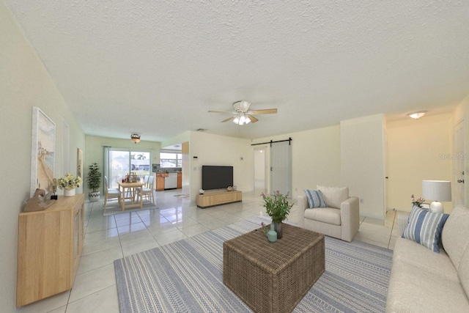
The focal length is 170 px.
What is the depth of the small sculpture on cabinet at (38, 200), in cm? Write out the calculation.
Edges: (22, 211), (46, 191)
Physical size ≈ 28.0 cm
Size in the image = sqrt((46 - 22)^2 + (211 - 191)^2) = 31 px
Depth = focal length * physical size / size in the image = 170 * 28.0 / 31 = 153.5 cm
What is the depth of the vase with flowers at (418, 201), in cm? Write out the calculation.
Edges: (411, 200), (424, 200)
Physical size ≈ 18.6 cm
Size in the image = 424 - 411 = 13 px
Depth = focal length * physical size / size in the image = 170 * 18.6 / 13 = 243.2 cm
